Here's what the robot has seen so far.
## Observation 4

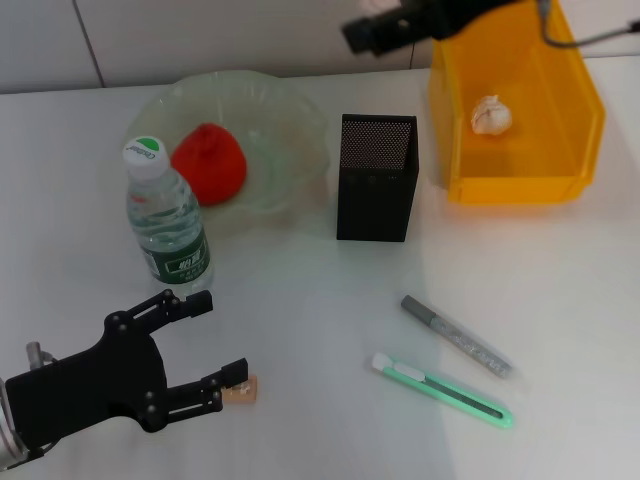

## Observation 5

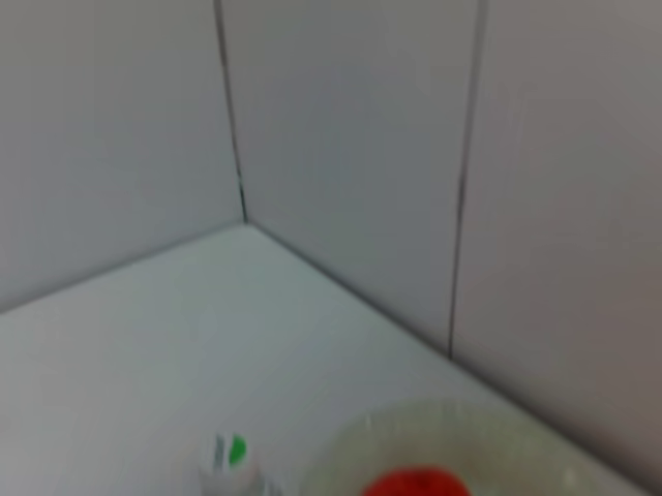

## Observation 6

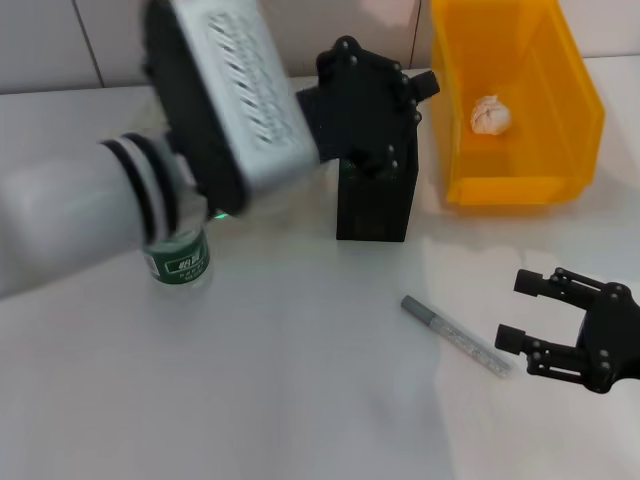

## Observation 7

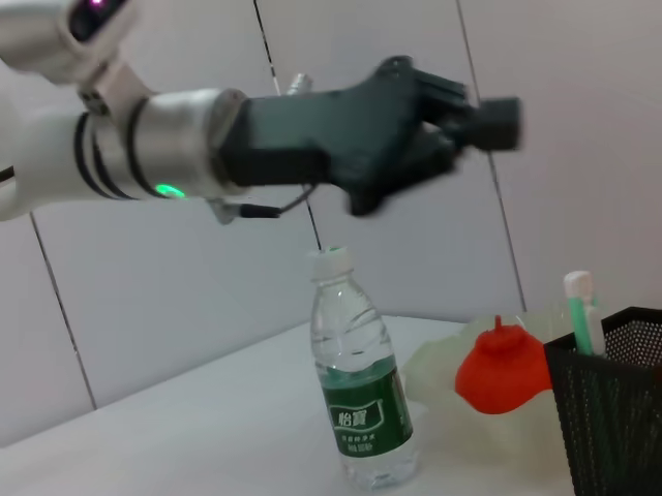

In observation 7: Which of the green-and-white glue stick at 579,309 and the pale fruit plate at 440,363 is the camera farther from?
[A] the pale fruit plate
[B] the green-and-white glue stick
[A]
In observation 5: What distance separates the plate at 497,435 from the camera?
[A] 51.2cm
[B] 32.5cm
[A]
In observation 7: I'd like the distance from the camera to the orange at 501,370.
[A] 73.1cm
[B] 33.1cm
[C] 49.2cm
[C]
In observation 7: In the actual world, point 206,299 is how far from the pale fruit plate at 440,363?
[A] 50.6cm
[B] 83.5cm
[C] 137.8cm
[A]
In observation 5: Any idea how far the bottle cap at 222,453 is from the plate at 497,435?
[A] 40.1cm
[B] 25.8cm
[B]
